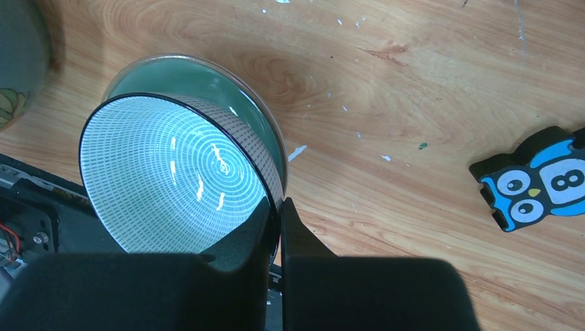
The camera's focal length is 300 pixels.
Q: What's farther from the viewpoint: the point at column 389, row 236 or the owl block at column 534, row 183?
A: the point at column 389, row 236
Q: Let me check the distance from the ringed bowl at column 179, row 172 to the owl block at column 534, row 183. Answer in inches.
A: approximately 8.5 in
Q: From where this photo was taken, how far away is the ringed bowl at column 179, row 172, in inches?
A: approximately 7.1 in
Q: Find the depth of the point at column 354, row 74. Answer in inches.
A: approximately 7.6 in
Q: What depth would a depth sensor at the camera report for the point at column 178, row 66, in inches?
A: approximately 6.1 in
